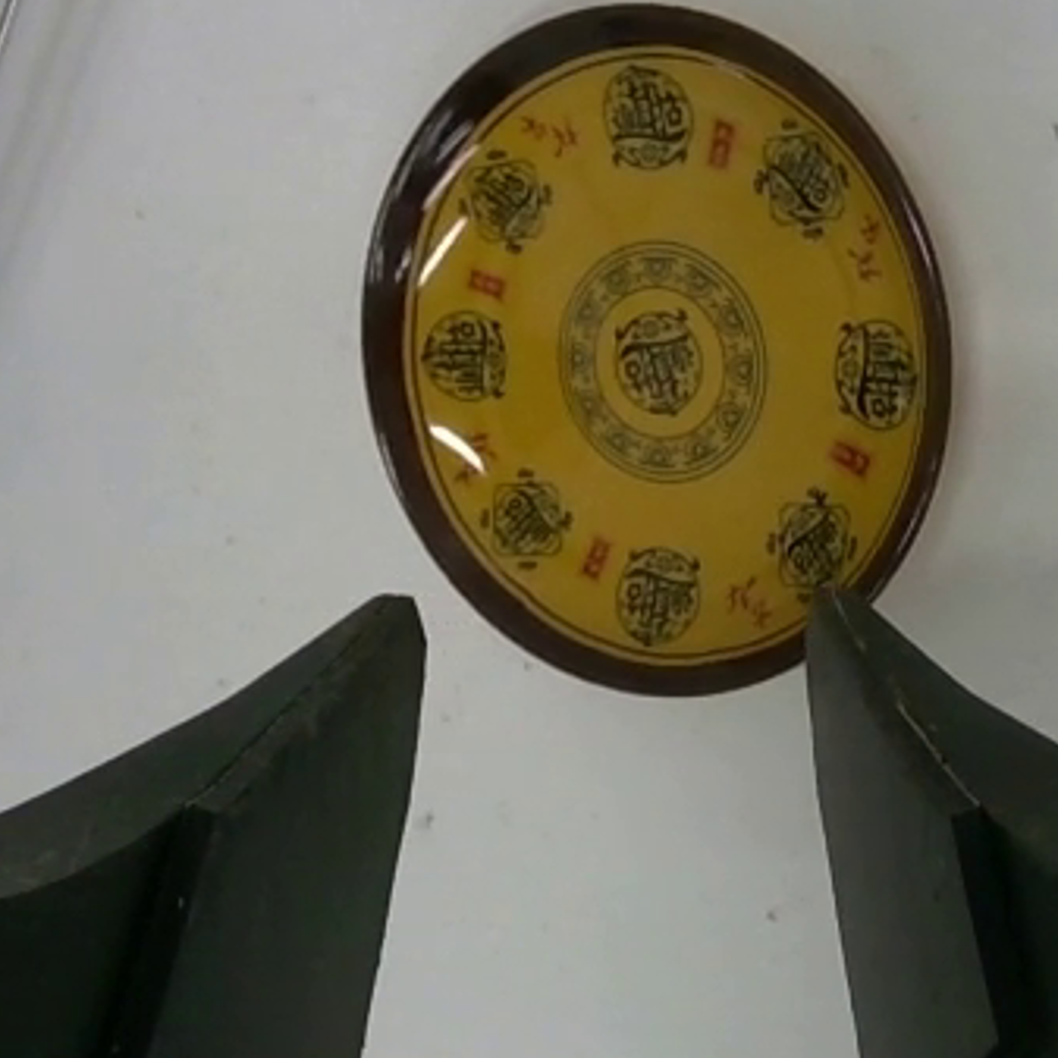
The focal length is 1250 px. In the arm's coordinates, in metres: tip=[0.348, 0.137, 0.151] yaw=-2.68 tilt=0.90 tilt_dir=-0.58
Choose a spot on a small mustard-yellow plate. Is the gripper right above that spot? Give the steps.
Small mustard-yellow plate: pixel (660, 321)
Going straight down, the gripper lands at: (969, 474)
Offset right in the picture ~ -0.068 m
Offset up in the picture ~ 0.032 m
Picture right, in the arm's axes = (cos(yaw), sin(yaw)) = (cos(-2.68), sin(-2.68)) = (-0.895, -0.445)
Picture up, in the arm's axes = (-sin(yaw), cos(yaw)) = (0.445, -0.895)
Move = offset right * picture right + offset up * picture up = -0.068 * (-0.895, -0.445) + 0.032 * (0.445, -0.895) = (0.075, 0.002) m
Goal = tip + move = (0.348, 0.137) + (0.075, 0.002) = (0.423, 0.139) m
Length of the move = sqrt(0.075**2 + 0.002**2) = 0.075 m
Lined up (within 0.02 m)? 0.075 >= 0.02, so no
